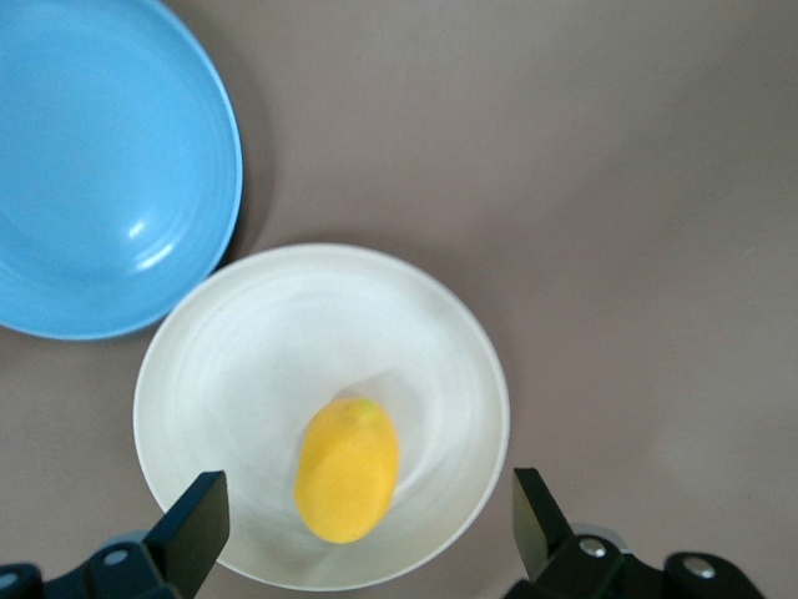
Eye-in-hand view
Query: Is the lemon at pixel (347, 471) narrow enough for the fingers, given they open to 3 cm?
Result: no
Query: Judging by the image, which way, down or up, should the plate at pixel (303, 325) go to reach the lemon at pixel (347, 471)?
Result: down
